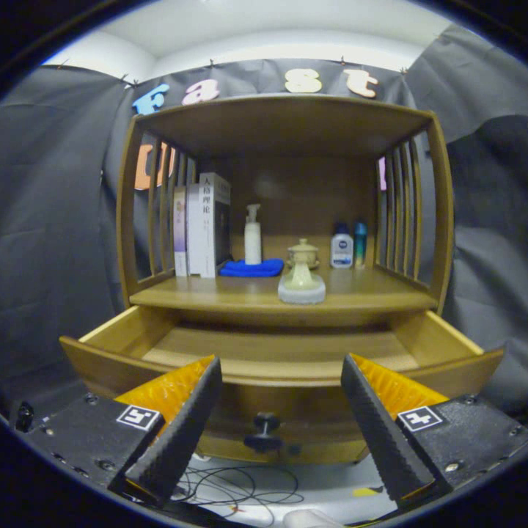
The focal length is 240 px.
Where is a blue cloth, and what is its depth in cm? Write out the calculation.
Location: (268, 268)
Edges: (220, 270), (283, 267)
Size in the image = sqrt((283 - 220)^2 + (270 - 267)^2) = 63 px
Real size ≈ 14.9 cm
Distance = focal length * real size / size in the image = 240 * 14.9 / 63 = 56.8 cm
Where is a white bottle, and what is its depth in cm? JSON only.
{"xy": [252, 228], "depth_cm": 62.6}
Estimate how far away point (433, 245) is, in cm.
86.3
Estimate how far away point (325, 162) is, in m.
0.62
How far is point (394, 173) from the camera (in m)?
0.48
